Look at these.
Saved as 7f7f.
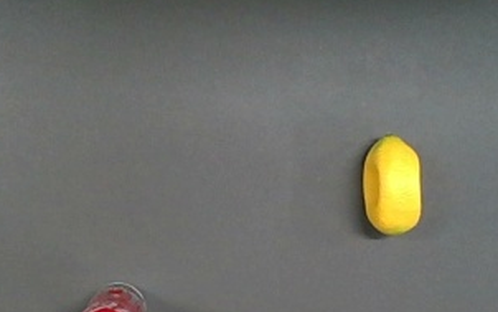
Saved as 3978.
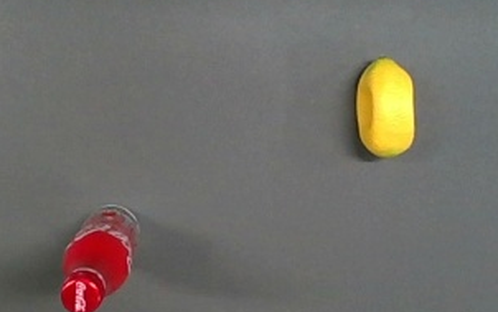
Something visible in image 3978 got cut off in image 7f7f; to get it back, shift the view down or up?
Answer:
down
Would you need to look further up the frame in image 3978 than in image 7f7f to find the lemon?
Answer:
yes
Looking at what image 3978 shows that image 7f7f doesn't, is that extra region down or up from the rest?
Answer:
down
